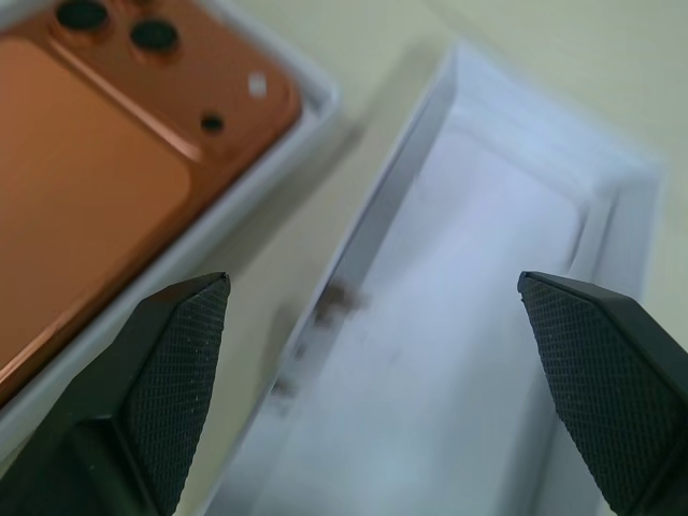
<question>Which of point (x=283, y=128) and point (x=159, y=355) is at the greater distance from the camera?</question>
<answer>It would be point (x=283, y=128).</answer>
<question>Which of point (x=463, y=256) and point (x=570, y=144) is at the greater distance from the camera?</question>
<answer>It would be point (x=570, y=144).</answer>
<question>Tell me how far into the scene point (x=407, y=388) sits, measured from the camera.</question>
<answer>I'd say 14 centimetres.</answer>
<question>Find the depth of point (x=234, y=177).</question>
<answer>Looks like 13 centimetres.</answer>
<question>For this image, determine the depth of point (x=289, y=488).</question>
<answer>12 centimetres.</answer>
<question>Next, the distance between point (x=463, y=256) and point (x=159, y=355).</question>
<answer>approx 12 centimetres</answer>
